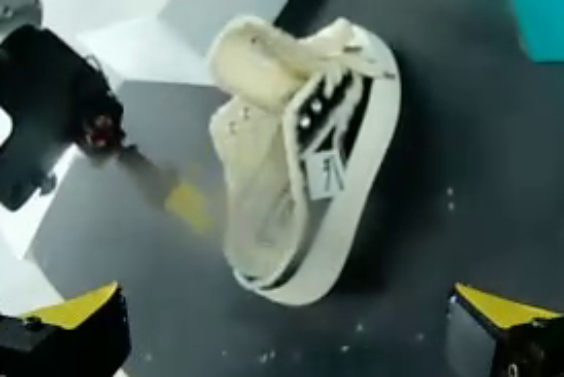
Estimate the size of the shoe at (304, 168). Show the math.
Actual size ≈ 20.2 cm
Endpoints: (304, 38), (304, 303)
Apparent size = 303 − 38 = 265 px
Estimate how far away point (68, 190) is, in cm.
73.5
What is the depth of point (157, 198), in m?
0.530
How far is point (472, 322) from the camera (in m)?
0.089
